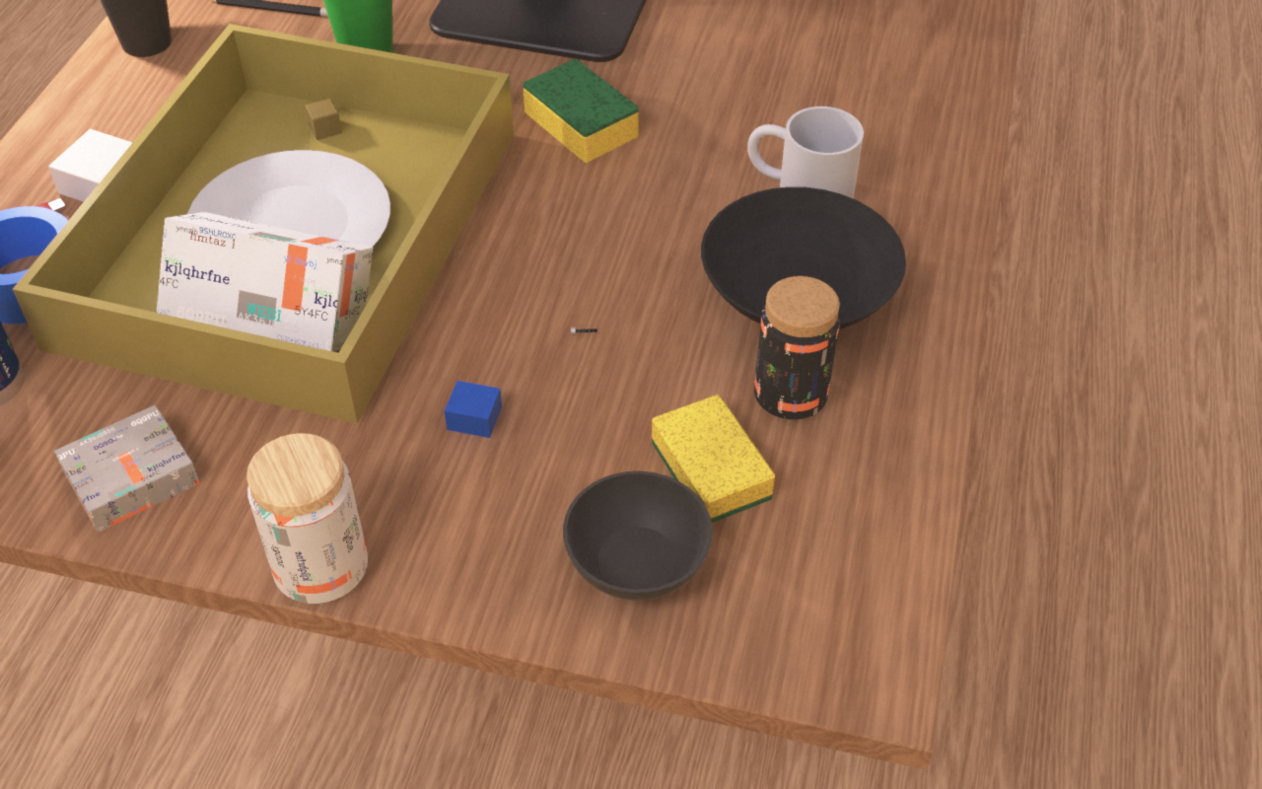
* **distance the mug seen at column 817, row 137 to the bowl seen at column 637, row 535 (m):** 0.47
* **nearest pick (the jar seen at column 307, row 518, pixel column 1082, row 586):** jar seen at column 307, row 518
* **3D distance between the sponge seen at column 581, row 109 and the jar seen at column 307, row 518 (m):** 0.59
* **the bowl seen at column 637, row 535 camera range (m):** 1.13
